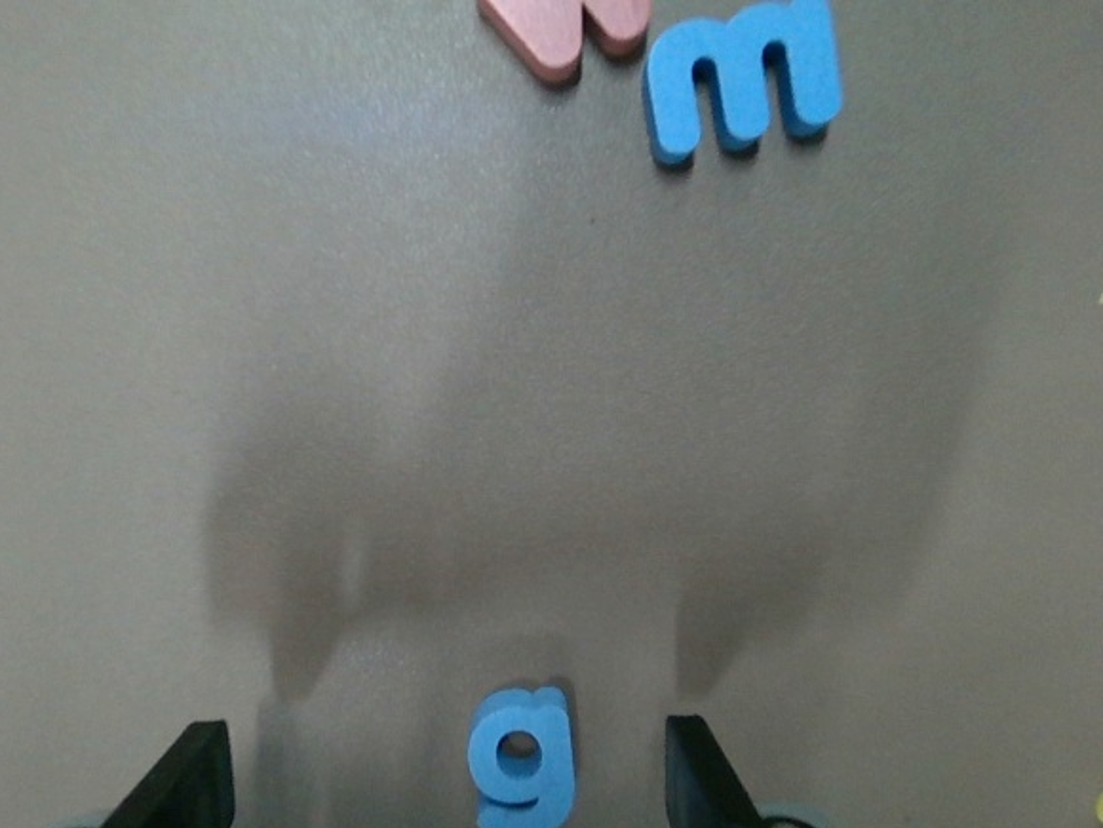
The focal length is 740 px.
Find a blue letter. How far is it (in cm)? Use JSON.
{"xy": [695, 48], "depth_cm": 14.2}
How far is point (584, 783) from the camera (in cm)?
17.4
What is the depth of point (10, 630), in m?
0.17
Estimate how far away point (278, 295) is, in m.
0.16
